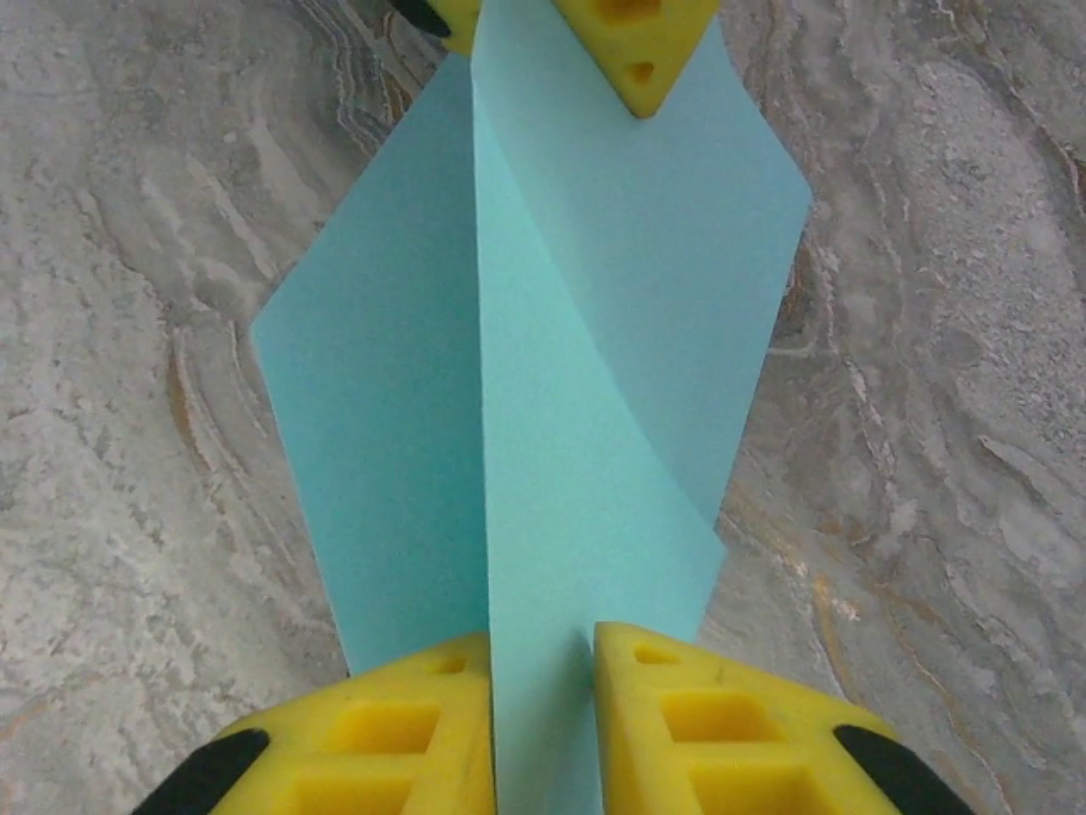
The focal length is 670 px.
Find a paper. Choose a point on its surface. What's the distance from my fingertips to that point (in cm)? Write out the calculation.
Where the fingertips would meet: at (552, 659), depth ≈ 9.3 cm
Paper: at (511, 352), depth ≈ 9.2 cm
Ahead = object depth - fingertip depth = 9.2 - 9.3 = -0.1 cm
Right of the fingertips ≈ -0.6 cm
Down from the fingertips ≈ -4.3 cm
Straight-line distance = sqrt(ahead^2 + right^2 + down^2) = sqrt((-0.1)^2 + (-0.6)^2 + (-4.3)^2) = 4.3 cm
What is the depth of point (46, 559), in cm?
10.6
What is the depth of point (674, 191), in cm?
12.9
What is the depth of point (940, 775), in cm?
12.9
